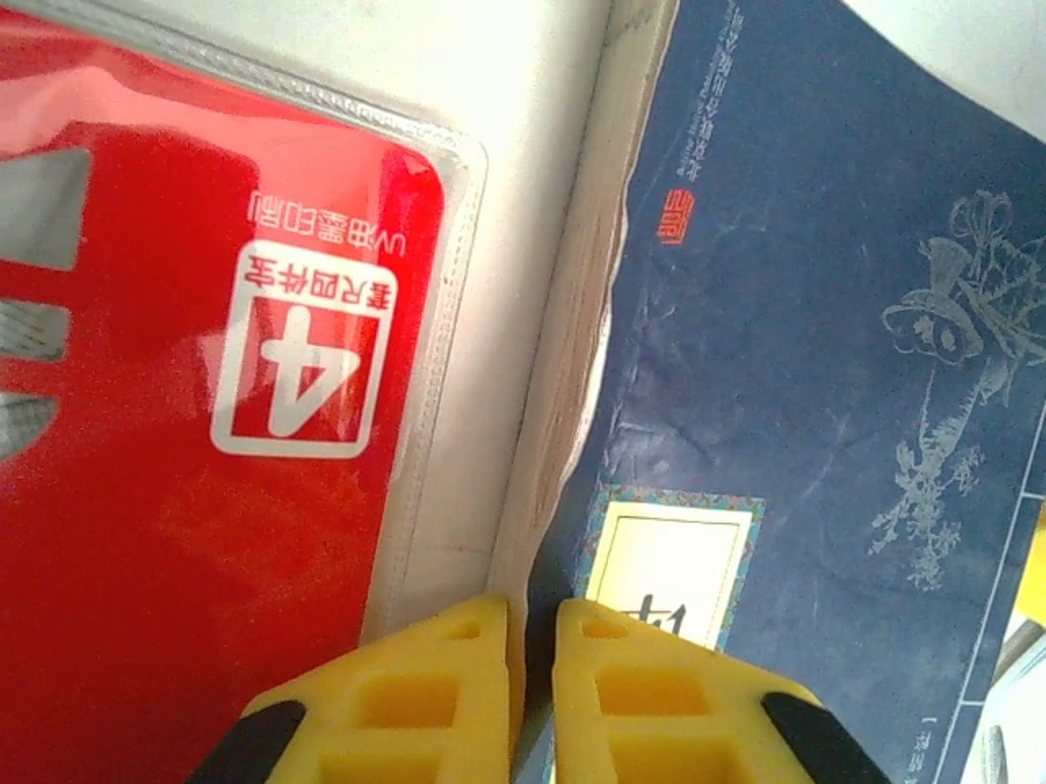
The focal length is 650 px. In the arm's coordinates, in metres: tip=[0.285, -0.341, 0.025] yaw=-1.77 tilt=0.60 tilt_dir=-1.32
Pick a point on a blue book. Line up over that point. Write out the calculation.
Blue book: at (818, 327)
Spot straight below the gripper: (534, 630)
Error right in the picture ≈ 0.049 m
Error up in the picture ≈ 0.041 m
Picture right, in the arm's axes = (cos(yaw), sin(yaw)) = (cos(-1.77), sin(-1.77)) = (-0.198, -0.980)
Picture up, in the arm's axes = (-sin(yaw), cos(yaw)) = (0.980, -0.198)
Move = error right × picture right + error up × picture up = 0.049 × (-0.198, -0.980) + 0.041 × (0.980, -0.198) = (0.030, -0.056) m
New position = tip + move = (0.285, -0.341) + (0.030, -0.056) = (0.315, -0.397) m
Length of the move = √(0.030² + (-0.056)²) = 0.064 m
Already lined up (within 0.02 m)? 0.064 ≥ 0.02, so no
